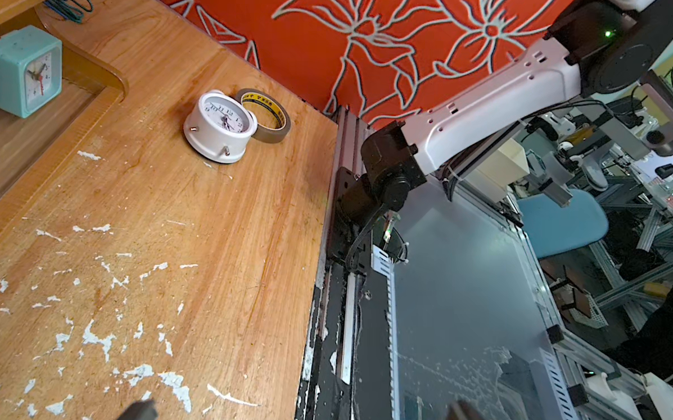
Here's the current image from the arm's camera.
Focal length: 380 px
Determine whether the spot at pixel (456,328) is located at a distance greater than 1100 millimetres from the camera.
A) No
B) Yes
A
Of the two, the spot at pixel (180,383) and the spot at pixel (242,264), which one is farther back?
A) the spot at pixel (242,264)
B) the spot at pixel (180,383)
A
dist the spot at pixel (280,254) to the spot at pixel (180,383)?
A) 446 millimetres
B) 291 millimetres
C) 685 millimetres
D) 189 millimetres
D
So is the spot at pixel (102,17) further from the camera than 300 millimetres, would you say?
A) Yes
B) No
A
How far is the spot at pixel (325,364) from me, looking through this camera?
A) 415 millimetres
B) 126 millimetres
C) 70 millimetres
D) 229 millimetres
A
